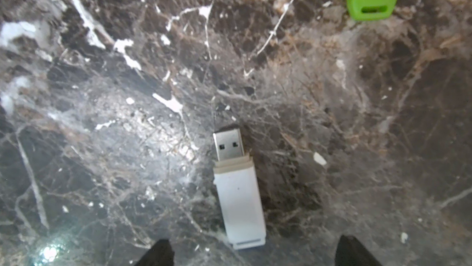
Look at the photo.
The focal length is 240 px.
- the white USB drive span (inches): 2
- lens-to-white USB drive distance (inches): 4
